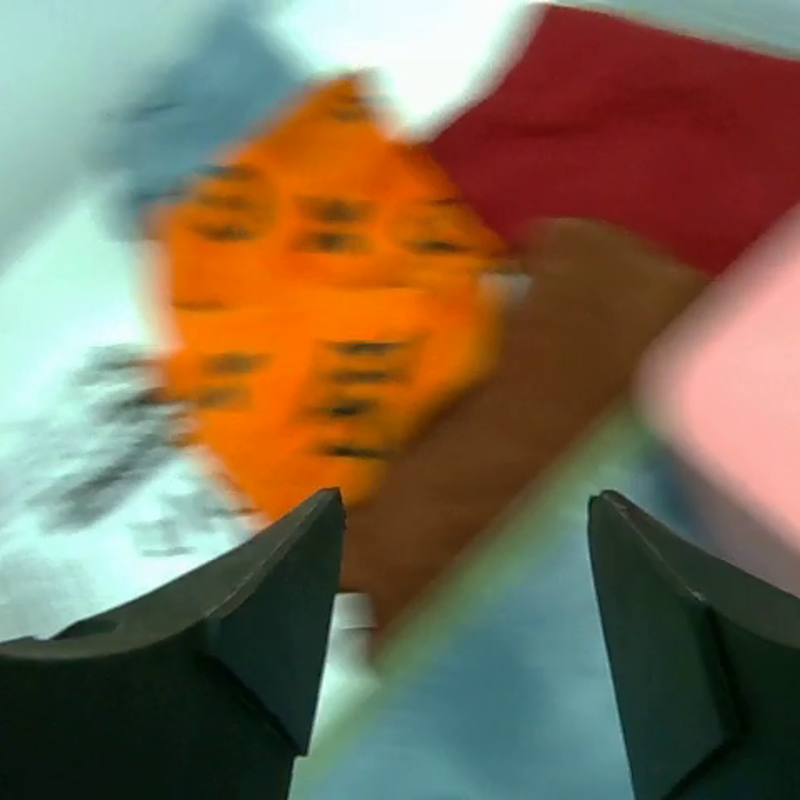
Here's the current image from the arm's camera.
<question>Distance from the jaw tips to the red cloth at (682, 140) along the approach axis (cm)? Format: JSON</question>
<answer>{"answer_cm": 33.6}</answer>
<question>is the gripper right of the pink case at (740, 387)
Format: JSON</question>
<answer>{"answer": false}</answer>
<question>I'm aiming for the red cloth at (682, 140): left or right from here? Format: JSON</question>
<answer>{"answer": "right"}</answer>
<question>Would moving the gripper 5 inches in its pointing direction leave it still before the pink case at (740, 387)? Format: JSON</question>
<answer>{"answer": false}</answer>
